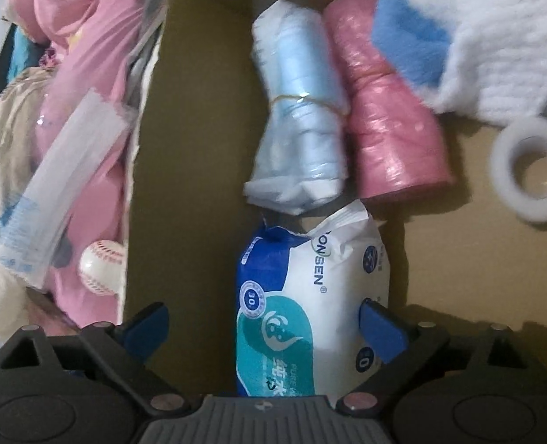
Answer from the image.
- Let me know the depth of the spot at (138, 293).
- 15.5 centimetres
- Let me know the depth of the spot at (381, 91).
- 13.9 centimetres
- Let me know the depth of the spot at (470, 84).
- 12.2 centimetres
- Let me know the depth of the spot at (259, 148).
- 19.5 centimetres
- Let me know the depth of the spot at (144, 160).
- 15.1 centimetres
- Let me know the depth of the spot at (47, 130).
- 27.4 centimetres
